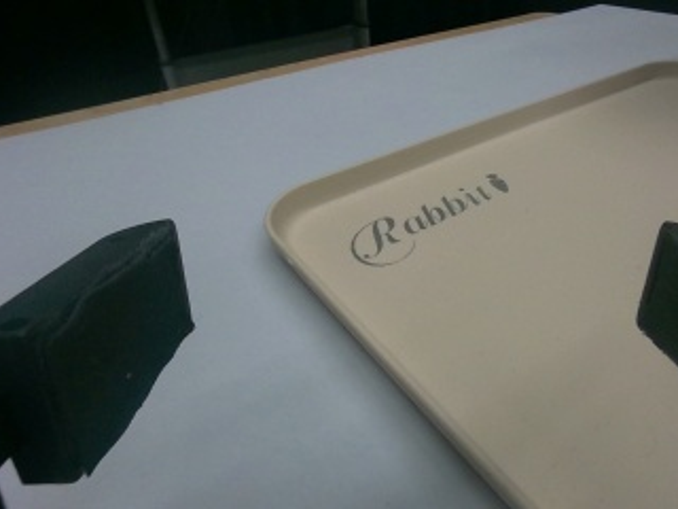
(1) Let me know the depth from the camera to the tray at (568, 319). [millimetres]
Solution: ~166 millimetres
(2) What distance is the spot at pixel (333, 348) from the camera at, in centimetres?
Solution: ~16.8 centimetres
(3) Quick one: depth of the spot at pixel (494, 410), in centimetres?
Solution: ~13.9 centimetres
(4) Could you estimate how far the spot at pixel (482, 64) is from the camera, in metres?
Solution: ~0.429 metres
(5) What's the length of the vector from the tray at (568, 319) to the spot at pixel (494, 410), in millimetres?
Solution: ~52 millimetres
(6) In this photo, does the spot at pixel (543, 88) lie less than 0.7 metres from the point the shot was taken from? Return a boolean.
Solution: true
